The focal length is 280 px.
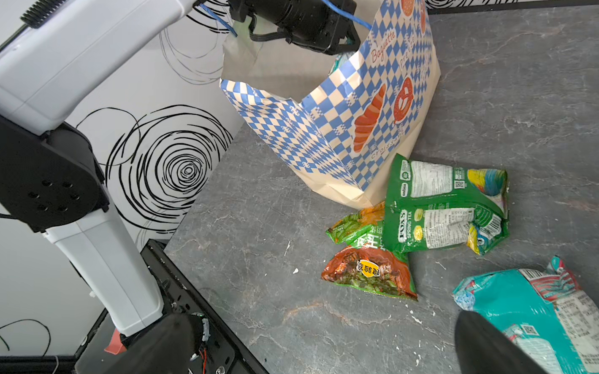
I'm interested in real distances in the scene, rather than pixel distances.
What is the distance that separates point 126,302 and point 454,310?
1.373ft

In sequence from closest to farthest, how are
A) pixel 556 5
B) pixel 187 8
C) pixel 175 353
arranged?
pixel 175 353
pixel 187 8
pixel 556 5

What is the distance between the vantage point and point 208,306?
572 mm

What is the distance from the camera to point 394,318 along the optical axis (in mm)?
385

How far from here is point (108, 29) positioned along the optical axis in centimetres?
24.6

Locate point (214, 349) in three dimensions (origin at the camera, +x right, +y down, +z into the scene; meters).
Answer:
(-0.140, 0.254, 0.512)

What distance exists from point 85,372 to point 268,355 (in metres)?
0.48

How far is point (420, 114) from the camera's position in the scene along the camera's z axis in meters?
0.39

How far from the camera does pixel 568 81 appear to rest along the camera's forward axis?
0.37m

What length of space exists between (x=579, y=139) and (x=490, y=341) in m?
0.42

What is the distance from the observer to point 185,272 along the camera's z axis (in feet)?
2.12

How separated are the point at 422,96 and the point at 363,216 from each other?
181 millimetres

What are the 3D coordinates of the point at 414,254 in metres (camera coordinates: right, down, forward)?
(0.167, 0.090, 0.403)

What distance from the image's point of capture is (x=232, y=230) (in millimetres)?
620

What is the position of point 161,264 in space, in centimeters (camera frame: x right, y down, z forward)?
(-31.1, 16.3, 69.3)

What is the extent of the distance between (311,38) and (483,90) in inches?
11.82

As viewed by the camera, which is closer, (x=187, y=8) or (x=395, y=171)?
(x=187, y=8)

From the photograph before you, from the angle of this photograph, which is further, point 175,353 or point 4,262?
point 4,262

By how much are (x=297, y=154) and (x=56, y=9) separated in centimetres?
25.5

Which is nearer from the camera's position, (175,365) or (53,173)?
(175,365)

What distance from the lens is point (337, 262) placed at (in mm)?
399

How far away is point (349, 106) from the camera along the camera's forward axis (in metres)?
0.26

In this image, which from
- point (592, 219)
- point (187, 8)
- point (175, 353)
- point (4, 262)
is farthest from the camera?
point (4, 262)
